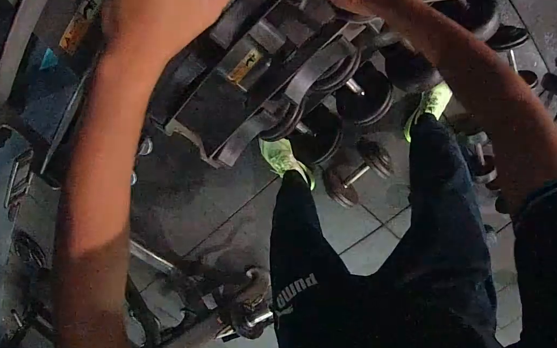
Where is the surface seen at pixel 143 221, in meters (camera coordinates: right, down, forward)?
(-0.693, 0.255, 1.603)

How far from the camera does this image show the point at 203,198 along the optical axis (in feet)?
4.87

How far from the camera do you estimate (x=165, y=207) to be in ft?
5.05

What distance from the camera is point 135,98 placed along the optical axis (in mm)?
250

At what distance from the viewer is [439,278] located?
1.597 feet

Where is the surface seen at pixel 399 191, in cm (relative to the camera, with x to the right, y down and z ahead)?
(51.2, 8.0, 135.0)

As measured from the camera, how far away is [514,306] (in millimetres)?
392

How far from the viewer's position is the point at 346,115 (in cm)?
101.9

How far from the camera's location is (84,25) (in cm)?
29.5

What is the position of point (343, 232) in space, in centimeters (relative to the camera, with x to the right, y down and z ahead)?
(27.2, 25.0, 137.8)

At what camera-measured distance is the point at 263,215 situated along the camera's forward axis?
1467 millimetres

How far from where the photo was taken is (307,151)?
104.7 centimetres
